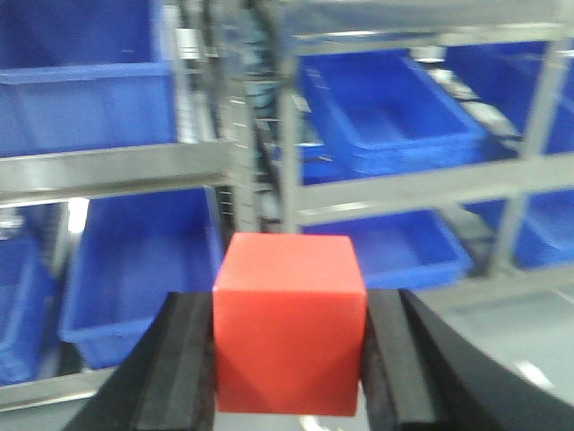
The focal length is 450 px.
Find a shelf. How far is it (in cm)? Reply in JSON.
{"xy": [134, 167], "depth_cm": 79.2}
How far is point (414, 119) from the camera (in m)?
1.242
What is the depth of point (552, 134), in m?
1.176
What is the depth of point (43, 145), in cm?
80.0
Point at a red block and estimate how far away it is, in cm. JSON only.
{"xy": [290, 318], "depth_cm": 9.9}
